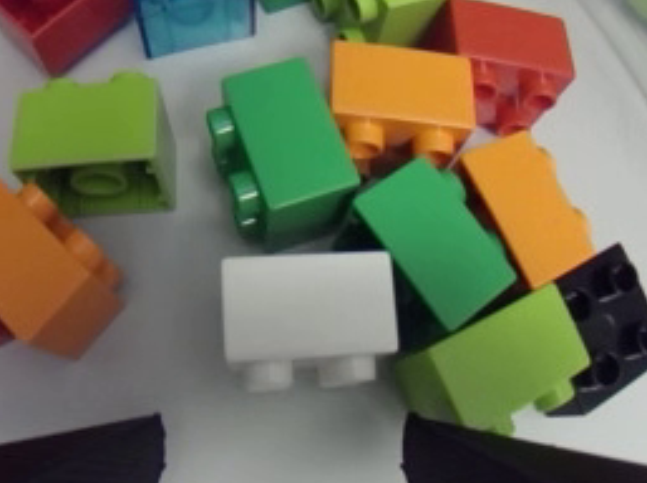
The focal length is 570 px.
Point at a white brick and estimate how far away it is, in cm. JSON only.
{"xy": [313, 315], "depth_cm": 10.3}
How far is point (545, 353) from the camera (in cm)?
10.4
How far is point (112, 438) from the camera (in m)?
0.092
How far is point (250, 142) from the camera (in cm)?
11.0
